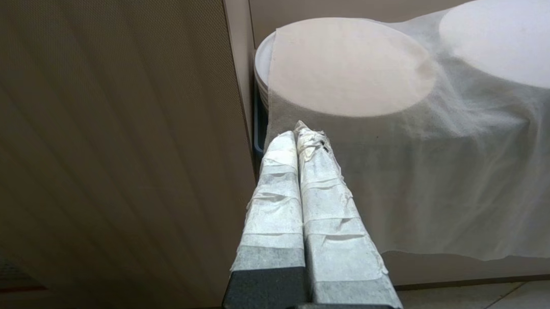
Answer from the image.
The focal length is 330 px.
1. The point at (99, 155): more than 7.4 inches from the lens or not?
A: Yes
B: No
A
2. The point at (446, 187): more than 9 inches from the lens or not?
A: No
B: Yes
B
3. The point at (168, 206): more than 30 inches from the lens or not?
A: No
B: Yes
A
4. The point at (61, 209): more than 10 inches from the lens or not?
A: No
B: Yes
B
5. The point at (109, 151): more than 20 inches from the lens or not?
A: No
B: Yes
A
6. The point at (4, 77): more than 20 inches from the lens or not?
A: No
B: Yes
A
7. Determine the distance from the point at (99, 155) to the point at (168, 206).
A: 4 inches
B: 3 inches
A
